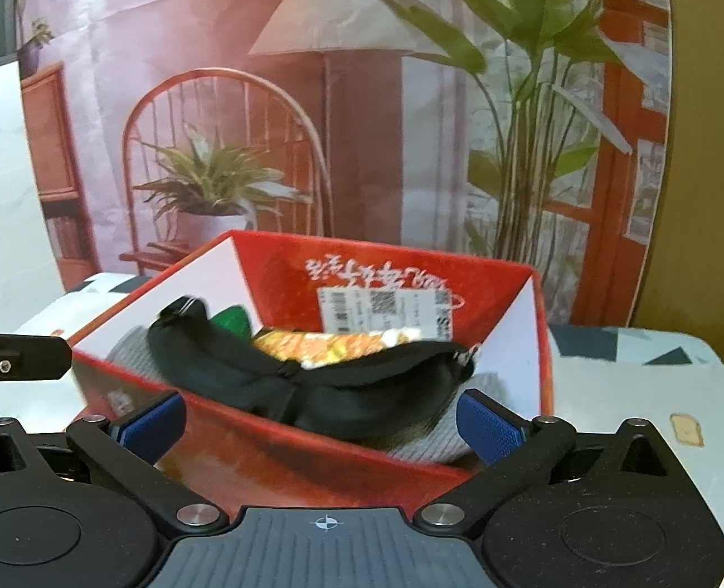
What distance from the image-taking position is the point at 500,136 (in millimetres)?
527

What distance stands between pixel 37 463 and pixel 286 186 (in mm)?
623

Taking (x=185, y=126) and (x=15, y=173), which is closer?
(x=185, y=126)

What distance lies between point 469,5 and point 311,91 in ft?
0.858

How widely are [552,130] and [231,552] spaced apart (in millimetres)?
591

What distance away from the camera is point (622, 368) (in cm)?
41.3

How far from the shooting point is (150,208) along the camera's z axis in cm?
72.0

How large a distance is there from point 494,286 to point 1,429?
0.356m

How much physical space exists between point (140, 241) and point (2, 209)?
57.3 cm

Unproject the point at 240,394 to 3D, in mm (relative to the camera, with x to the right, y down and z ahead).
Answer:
(-79, 66, 260)

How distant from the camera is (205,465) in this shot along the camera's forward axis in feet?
0.739

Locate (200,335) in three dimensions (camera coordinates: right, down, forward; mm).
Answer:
(-121, 32, 296)

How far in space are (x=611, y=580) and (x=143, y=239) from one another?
878 mm

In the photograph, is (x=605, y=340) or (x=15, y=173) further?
(x=15, y=173)

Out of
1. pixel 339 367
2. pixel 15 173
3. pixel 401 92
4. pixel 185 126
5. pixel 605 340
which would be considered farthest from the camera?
pixel 15 173

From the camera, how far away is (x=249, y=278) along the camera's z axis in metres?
0.439

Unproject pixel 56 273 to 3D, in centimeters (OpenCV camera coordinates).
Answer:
(-85.7, -5.9, 94.1)

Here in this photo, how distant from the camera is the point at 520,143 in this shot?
0.522 meters

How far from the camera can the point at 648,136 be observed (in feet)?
1.497

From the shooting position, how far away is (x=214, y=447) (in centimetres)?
21.1

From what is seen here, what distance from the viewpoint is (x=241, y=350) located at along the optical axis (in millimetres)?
311

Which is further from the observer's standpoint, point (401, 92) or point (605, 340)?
point (401, 92)

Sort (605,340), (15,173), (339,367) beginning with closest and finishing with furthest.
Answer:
(339,367) → (605,340) → (15,173)
